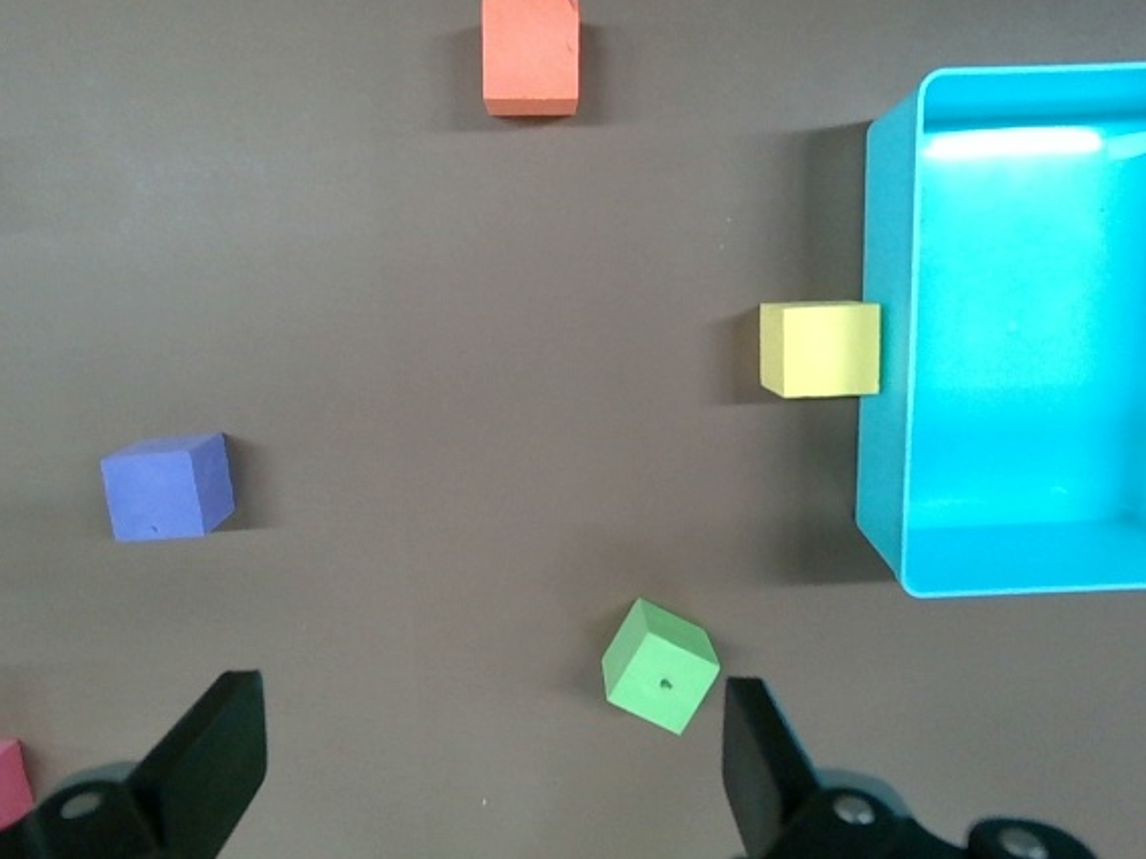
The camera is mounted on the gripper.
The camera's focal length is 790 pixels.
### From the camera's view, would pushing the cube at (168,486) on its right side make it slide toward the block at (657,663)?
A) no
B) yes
A

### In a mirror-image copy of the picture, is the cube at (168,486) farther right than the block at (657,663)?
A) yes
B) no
A

